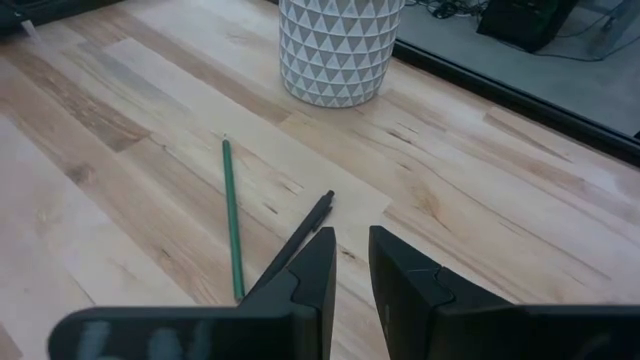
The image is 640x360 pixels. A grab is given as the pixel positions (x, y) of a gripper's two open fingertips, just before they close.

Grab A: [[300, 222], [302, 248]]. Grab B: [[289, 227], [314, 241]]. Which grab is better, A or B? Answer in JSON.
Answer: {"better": "B", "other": "slips"}

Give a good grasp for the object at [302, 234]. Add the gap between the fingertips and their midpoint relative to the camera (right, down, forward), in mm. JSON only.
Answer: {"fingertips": [[285, 227], [315, 245]], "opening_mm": 31, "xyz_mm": [-18, 46, 271]}

